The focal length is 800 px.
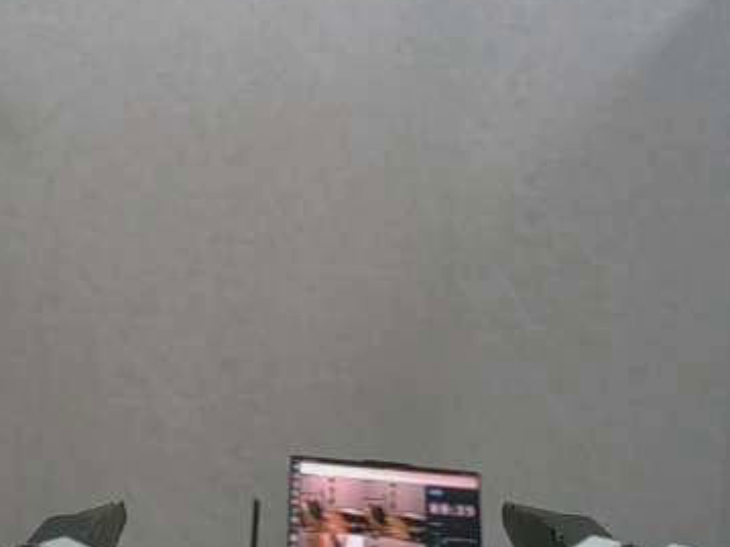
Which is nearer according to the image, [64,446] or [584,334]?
[64,446]

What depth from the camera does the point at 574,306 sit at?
1.71 m

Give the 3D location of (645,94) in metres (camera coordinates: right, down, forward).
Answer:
(0.605, -0.386, 1.838)

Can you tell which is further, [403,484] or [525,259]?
[525,259]

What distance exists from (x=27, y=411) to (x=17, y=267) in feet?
0.90

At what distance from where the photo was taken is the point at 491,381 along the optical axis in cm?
164.1

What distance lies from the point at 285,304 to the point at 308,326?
62mm

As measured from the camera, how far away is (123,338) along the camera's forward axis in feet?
4.83

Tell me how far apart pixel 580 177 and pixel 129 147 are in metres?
0.94

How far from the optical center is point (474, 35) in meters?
1.76

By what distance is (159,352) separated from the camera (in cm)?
148.6

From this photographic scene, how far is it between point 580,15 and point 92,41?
3.419ft

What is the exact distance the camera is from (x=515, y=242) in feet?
5.59

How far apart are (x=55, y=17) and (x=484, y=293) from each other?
1020 millimetres

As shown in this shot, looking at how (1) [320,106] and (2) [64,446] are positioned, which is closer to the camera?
(2) [64,446]

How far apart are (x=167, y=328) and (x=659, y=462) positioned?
1.05m

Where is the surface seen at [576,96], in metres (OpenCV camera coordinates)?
(0.448, -0.376, 1.795)

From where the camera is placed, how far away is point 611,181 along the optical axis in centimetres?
178.2

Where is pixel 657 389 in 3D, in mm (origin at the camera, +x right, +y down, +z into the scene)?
(611, 247, 1729)

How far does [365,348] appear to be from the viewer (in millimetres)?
1588

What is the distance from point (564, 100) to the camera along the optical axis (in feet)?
5.86
